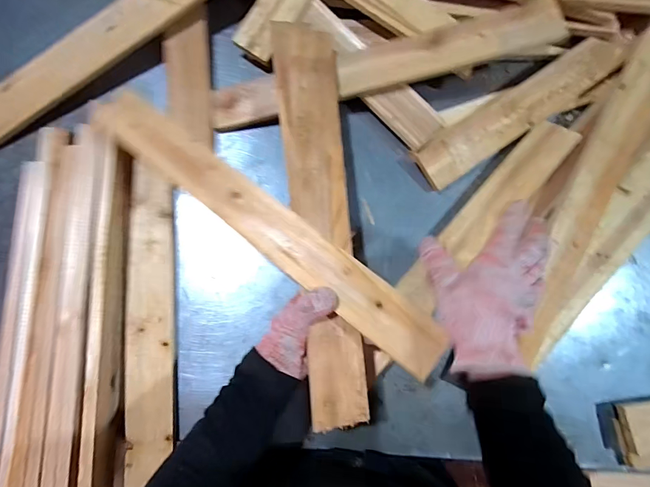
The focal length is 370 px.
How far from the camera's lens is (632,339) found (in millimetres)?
528

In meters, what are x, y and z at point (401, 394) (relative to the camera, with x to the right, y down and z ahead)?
(0.104, 0.206, 0.500)

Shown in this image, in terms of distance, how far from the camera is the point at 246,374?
0.386 metres

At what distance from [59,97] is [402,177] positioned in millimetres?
505

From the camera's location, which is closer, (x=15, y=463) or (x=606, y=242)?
(x=15, y=463)

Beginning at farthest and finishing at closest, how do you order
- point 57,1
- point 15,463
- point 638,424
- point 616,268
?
point 57,1
point 616,268
point 638,424
point 15,463

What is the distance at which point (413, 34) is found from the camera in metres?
0.523

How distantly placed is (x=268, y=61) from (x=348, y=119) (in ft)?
0.468

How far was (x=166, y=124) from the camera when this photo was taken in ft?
1.447

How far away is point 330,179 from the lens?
44.6cm

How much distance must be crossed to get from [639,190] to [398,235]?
1.171ft

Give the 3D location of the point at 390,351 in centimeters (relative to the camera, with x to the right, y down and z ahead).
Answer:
(6.9, 11.2, 38.1)

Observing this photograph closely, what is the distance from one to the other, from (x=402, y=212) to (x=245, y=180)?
23.5cm

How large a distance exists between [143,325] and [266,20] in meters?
0.461

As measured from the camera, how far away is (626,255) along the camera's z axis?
0.532m

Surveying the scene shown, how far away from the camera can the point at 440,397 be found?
498mm

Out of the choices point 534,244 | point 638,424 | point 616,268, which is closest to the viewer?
point 534,244

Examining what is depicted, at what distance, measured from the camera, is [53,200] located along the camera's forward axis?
0.463 meters

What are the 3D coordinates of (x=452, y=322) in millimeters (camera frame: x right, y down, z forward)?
(121, 75, 349)

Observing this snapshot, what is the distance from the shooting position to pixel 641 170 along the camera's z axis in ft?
1.745

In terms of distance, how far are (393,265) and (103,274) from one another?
380 millimetres

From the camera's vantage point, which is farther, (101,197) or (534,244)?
(101,197)
